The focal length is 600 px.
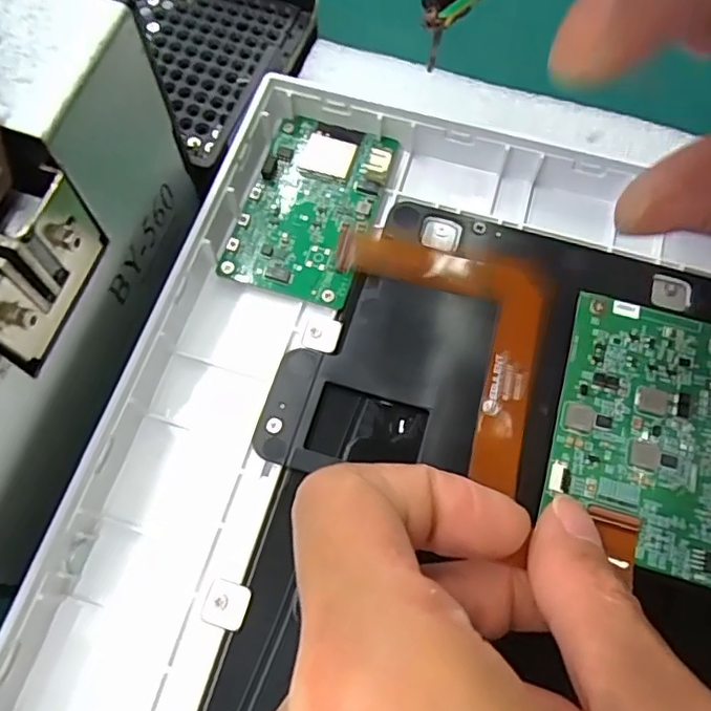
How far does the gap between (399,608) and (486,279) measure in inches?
4.46

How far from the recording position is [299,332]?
17.5 cm

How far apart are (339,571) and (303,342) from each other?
0.09m

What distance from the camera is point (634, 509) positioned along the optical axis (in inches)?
5.89

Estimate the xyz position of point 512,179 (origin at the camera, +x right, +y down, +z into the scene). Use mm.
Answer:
(52, -58, 199)

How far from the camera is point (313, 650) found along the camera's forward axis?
85 millimetres

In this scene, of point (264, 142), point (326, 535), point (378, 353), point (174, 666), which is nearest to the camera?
point (326, 535)

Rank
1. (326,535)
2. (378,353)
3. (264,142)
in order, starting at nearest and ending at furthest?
(326,535), (378,353), (264,142)

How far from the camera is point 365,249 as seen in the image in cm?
18.2

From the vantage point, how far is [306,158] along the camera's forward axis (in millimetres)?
195

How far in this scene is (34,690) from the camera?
0.14 metres

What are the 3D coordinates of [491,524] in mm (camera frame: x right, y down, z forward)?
(28, 35, 123)

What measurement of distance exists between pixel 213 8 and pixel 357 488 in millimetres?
197

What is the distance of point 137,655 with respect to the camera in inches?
5.68

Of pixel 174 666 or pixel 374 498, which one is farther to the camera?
pixel 174 666

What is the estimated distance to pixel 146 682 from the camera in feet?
0.47

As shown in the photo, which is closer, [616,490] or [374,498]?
[374,498]

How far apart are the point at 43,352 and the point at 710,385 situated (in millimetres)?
167

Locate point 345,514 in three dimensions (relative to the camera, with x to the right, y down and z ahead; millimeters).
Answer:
(-2, 28, 105)

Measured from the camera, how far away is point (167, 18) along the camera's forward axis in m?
0.22

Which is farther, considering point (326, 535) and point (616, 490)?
point (616, 490)

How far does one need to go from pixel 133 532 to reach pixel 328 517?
0.243 ft

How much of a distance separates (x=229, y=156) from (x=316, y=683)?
0.15 metres
